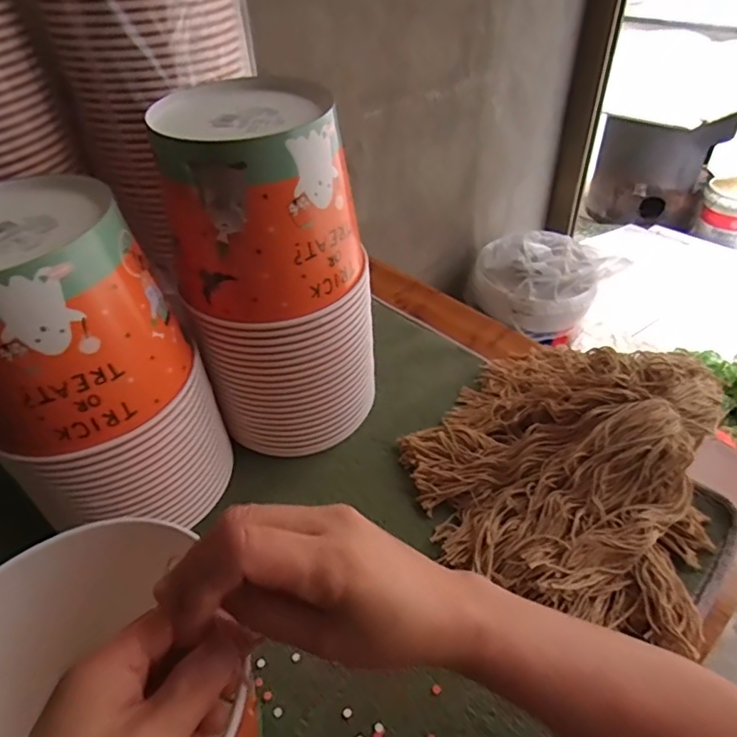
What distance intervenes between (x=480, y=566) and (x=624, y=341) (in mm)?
1496

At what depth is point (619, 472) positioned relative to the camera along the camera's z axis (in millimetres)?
405

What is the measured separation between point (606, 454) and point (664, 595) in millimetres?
103

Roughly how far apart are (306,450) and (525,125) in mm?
1177

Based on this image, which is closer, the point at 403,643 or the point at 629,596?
the point at 403,643

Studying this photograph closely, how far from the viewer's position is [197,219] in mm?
371

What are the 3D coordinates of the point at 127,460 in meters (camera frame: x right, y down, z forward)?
(-0.175, 0.067, 0.391)

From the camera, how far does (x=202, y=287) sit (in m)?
0.408

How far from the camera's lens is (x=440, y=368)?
58.4 centimetres

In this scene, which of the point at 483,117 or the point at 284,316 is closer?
the point at 284,316

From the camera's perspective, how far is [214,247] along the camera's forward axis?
14.82 inches

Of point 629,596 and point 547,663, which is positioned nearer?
point 547,663

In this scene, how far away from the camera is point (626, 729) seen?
25.4 centimetres

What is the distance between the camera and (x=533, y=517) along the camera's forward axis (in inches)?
16.19

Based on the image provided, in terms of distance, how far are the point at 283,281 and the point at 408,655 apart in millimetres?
258

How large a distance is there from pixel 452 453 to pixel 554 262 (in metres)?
0.895

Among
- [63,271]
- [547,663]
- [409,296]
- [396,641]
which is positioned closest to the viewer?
[396,641]

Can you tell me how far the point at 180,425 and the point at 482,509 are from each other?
24.8 cm

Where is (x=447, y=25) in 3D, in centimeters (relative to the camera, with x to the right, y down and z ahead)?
(15.4, -67.2, 105.4)

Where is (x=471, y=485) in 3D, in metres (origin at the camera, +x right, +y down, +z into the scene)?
(0.087, 0.099, 0.456)

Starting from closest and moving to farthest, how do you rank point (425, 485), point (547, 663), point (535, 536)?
point (547, 663) < point (535, 536) < point (425, 485)

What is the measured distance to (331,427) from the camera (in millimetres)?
507

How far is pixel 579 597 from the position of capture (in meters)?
0.379
